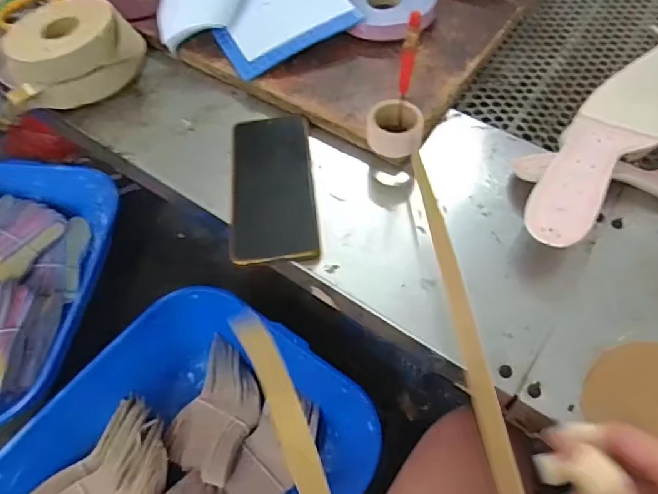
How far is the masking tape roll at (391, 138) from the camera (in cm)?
45.9
